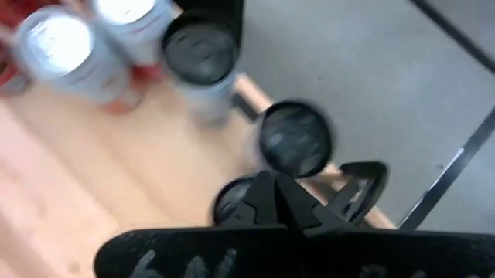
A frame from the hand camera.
What does the canned beverage at <67, 56> measure across?
5.9 cm.

Compute the depth of the can at <291, 138> in camera coordinates.
15.8 cm.

Next, the distance between the can at <291, 138> and the canned beverage at <67, 56>.
18.2 cm.

